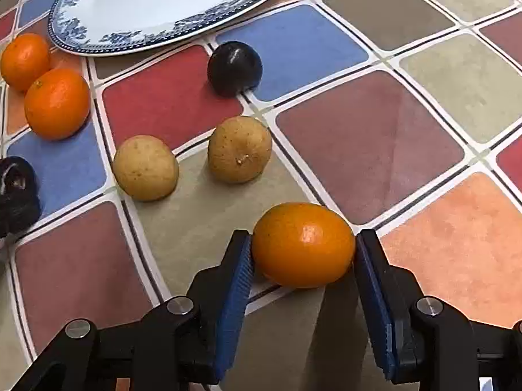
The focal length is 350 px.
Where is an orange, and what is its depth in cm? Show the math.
Position in the image: (303, 245)
Endpoints: (251, 245), (354, 245)
Apparent span = 354 - 251 = 103 px
Real span ≈ 3.4 cm
Distance from the camera = focal length · real span / apparent span = 350 · 3.4 / 103 = 11.6 cm
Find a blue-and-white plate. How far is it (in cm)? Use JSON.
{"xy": [122, 5], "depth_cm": 22.8}
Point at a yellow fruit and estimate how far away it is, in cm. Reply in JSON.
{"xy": [144, 165], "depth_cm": 12.9}
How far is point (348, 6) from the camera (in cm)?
21.8
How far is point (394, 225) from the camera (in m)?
0.136
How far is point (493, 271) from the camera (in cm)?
12.3
